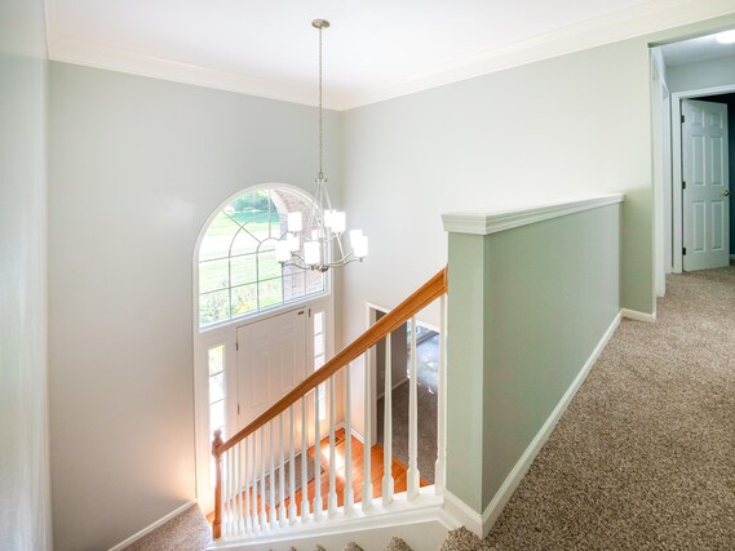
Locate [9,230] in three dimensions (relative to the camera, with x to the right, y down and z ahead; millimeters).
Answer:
(-761, -97, 871)

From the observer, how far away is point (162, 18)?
274cm

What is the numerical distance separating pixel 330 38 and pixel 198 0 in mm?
958

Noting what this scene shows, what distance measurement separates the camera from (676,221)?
418 centimetres

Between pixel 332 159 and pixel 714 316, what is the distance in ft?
13.2

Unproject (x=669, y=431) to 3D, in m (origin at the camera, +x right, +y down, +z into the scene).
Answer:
(1.28, 0.66, 1.63)

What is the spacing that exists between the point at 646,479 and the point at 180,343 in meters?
3.63

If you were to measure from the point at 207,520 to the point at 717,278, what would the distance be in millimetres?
5706

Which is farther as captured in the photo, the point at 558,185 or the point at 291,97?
the point at 291,97

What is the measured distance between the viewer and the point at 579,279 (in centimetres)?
192

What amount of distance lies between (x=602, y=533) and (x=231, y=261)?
3764mm

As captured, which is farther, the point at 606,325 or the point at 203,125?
the point at 203,125

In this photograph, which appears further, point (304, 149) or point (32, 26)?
point (304, 149)

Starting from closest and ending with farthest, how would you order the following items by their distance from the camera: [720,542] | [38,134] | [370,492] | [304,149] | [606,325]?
[720,542] < [370,492] < [38,134] < [606,325] < [304,149]

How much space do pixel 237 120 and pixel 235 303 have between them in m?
1.85

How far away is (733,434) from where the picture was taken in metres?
1.59

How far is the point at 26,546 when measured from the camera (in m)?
0.95

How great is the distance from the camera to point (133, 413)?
3.53 metres

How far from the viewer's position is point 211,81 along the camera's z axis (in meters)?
3.72

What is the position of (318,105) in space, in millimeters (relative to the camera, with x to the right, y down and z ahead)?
(-561, -1969, 4589)

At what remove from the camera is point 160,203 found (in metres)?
3.54

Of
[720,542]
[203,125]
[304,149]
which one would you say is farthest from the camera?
[304,149]

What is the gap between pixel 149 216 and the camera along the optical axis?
349cm
